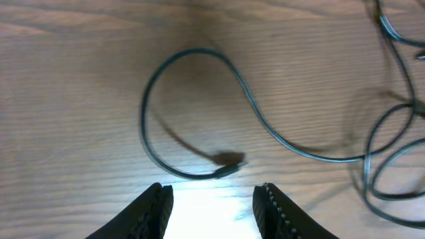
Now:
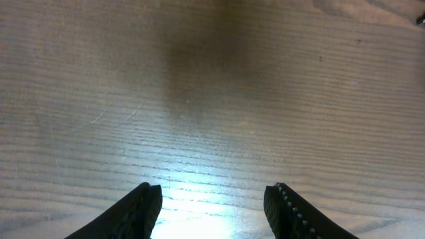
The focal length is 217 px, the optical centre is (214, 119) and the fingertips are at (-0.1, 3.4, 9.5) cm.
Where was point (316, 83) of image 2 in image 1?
[248, 77]
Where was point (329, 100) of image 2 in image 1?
[262, 89]
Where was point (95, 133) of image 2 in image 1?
[69, 157]
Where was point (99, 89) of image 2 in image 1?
[65, 120]
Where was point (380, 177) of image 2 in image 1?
[327, 146]
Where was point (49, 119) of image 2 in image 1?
[26, 154]
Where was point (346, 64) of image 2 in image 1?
[269, 56]
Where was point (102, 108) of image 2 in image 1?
[70, 135]
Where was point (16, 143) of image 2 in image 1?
[1, 180]
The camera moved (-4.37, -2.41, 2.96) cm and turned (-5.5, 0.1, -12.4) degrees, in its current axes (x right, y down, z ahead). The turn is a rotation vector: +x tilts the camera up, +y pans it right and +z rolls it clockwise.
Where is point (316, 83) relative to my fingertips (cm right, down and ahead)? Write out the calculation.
Match in image 1: (248, 77)
Lens distortion: small
Corrected for the turn = (248, 77) rotated by (5.5, -0.1, 12.4) degrees = (259, 64)
Parallax in x = 259 − 316 = -57 px
Pixels from centre = 259 − 214 = 45 px
Depth = (focal length × move right − pixels from centre × move ahead) / parallax = (217 × (-4.37) − 45 × 2.96) / (-57) = (-948.29 − 133.2) / (-57) = -1081.49 / (-57) = 19.0 cm
Right of the camera = (x − centre x) × depth / focal length = (316 − 214) × 19.0 / 217 = 8.9 cm
Down from the camera = (y − centre y) × depth / focal length = (83 − 119) × 19.0 / 217 = -3.2 cm
From the fingertips = (right, down, depth) − fingertips = (8.9, -3.2, 19.0) − (-0.1, 3.4, 9.5) = (9.0, -6.6, 9.5) cm
Is that point where the fingertips would close? no
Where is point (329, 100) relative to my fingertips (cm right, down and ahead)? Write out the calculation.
Match in image 1: (262, 89)
Lens distortion: small
Corrected for the turn = (262, 89) rotated by (5.5, -0.1, 12.4) degrees = (270, 79)
Parallax in x = 270 − 329 = -59 px
Pixels from centre = 270 − 214 = 56 px
Depth = (focal length × move right − pixels from centre × move ahead) / parallax = (217 × (-4.37) − 56 × 2.96) / (-59) = (-948.29 − 165.76) / (-59) = -1114.05 / (-59) = 18.9 cm
Right of the camera = (x − centre x) × depth / focal length = (329 − 214) × 18.9 / 217 = 10.0 cm
Down from the camera = (y − centre y) × depth / focal length = (100 − 119) × 18.9 / 217 = -1.7 cm
From the fingertips = (right, down, depth) − fingertips = (10.0, -1.7, 18.9) − (-0.1, 3.4, 9.5) = (10.1, -5.1, 9.4) cm
Is that point where the fingertips would close? no
